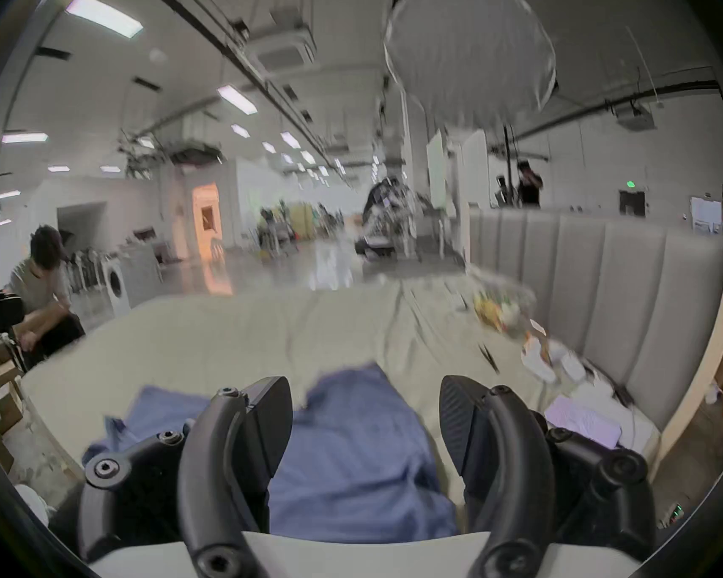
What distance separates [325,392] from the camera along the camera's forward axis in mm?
488

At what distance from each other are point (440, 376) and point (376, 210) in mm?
3921

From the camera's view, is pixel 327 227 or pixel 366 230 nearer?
pixel 366 230

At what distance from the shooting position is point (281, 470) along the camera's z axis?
11.92 inches

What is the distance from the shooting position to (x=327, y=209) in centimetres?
718.9

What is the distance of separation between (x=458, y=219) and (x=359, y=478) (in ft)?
13.494

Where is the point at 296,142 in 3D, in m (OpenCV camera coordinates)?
(-2.123, -4.685, 6.606)

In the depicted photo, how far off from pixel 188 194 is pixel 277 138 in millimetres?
3488

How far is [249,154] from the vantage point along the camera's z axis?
641.2cm

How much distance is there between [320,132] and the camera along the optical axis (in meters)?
6.806

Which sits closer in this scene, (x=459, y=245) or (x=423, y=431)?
(x=423, y=431)

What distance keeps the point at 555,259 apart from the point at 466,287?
50.3 cm

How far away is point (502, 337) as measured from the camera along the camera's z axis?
0.611 metres

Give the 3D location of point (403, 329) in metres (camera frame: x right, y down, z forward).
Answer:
(0.132, 0.128, 0.734)

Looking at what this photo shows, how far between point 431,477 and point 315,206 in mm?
7626

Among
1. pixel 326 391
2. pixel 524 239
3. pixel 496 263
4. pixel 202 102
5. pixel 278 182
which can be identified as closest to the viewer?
pixel 326 391

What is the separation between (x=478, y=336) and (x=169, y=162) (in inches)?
353.88

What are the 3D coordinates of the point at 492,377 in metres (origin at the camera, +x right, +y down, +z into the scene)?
(0.294, 0.203, 0.470)

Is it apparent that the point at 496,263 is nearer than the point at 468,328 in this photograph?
No

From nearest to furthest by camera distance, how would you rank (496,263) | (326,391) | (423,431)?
1. (423,431)
2. (326,391)
3. (496,263)

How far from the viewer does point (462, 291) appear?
3.203ft

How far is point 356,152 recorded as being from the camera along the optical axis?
22.910 feet

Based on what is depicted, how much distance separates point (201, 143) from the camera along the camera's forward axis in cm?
508.6
